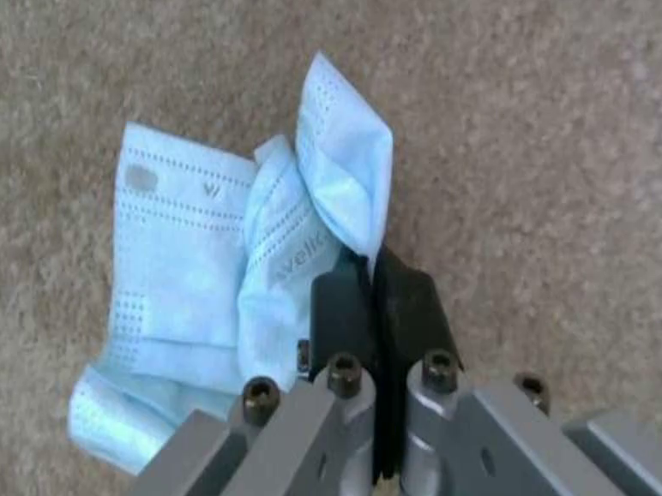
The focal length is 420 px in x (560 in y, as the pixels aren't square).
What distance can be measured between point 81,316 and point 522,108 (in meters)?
0.169

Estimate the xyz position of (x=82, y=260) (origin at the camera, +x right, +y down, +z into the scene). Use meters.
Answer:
(-0.099, 0.004, 0.165)

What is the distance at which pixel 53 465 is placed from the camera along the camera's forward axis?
0.170 m

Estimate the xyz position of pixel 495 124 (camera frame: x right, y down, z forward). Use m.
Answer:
(0.048, -0.027, 0.123)

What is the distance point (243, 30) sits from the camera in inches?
5.65

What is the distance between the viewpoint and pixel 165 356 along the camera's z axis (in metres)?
0.112

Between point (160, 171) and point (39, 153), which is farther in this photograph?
point (39, 153)

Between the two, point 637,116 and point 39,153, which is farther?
point 39,153

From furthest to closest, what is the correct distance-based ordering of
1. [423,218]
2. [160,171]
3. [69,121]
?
[69,121]
[423,218]
[160,171]

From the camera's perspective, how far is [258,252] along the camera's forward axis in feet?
0.349

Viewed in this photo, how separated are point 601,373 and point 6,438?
227 mm

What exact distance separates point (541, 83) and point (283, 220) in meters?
0.079

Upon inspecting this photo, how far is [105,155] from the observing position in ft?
0.523

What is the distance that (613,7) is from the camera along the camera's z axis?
0.376ft

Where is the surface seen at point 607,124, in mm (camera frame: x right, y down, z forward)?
(76, -25, 116)

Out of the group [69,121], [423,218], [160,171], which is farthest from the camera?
[69,121]

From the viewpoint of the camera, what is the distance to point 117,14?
0.516ft

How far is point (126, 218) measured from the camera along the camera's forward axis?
4.14 inches

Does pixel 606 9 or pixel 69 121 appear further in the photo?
pixel 69 121

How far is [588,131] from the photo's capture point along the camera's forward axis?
0.117 m

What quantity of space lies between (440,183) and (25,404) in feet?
0.593

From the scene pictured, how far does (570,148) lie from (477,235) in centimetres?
3.1
